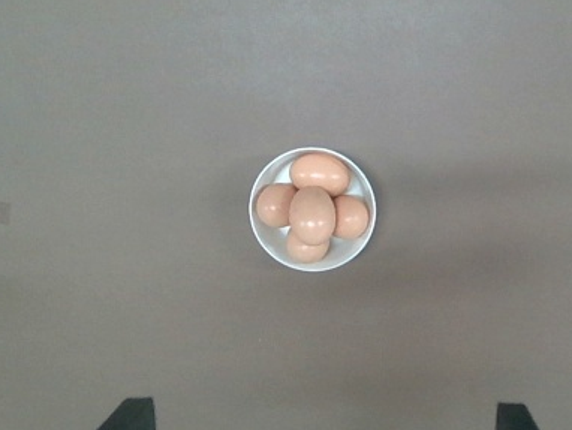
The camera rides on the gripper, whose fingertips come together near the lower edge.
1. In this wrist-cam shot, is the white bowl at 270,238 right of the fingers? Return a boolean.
False
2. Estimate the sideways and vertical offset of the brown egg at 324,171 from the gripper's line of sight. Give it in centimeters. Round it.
3 to the left / 5 up
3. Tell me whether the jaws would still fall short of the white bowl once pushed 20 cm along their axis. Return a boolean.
True
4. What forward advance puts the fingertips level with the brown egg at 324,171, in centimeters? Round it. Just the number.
38
